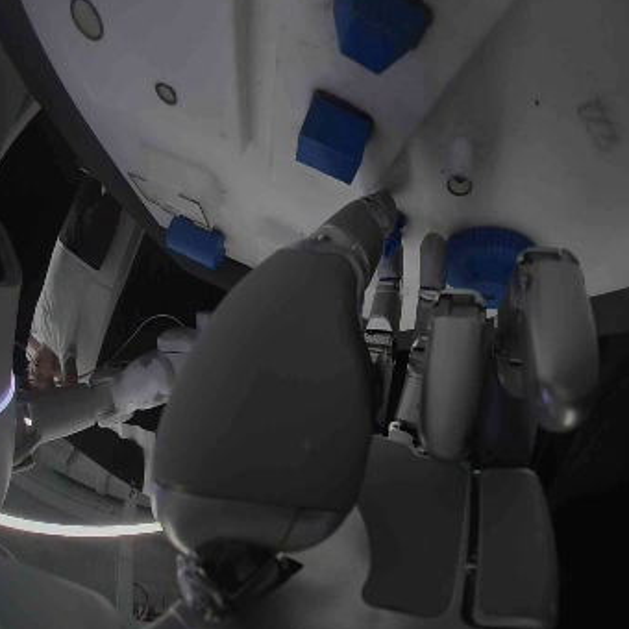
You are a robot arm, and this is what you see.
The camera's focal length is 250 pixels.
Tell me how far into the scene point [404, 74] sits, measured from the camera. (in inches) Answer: 2.1 inches
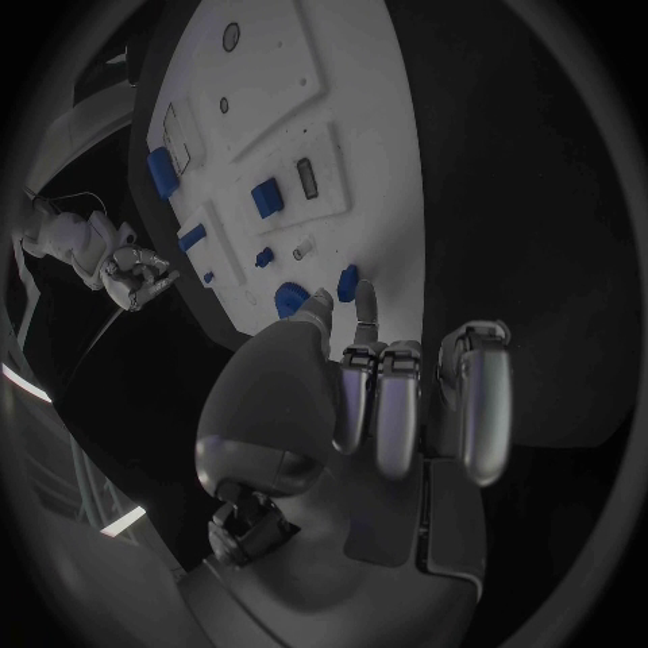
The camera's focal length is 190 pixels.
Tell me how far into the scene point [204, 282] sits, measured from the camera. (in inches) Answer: 11.8 inches
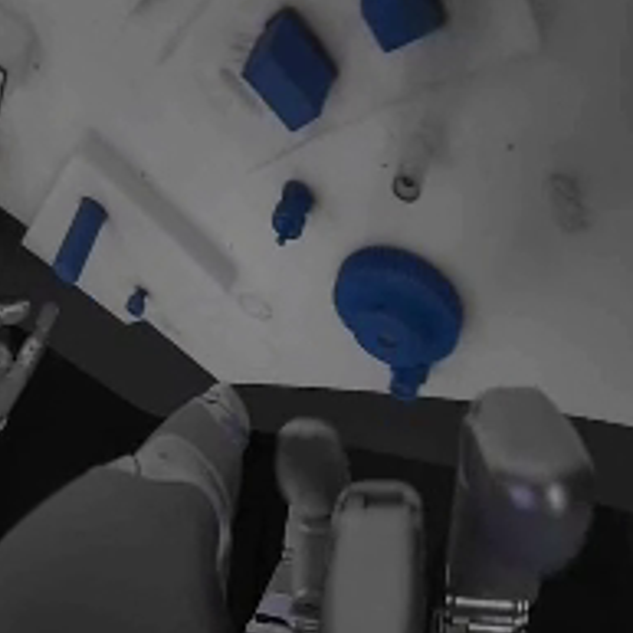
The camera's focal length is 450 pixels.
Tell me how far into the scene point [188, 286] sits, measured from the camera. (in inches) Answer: 10.3 inches
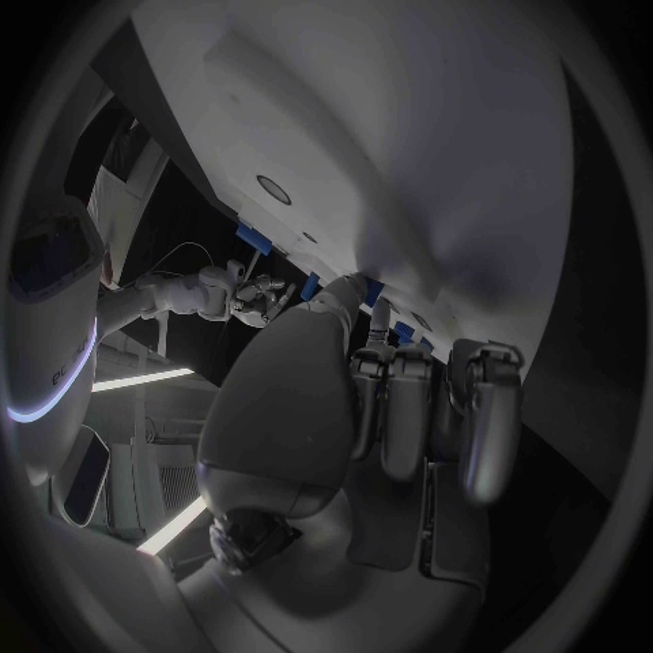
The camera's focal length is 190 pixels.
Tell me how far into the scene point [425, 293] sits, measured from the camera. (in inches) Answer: 3.1 inches
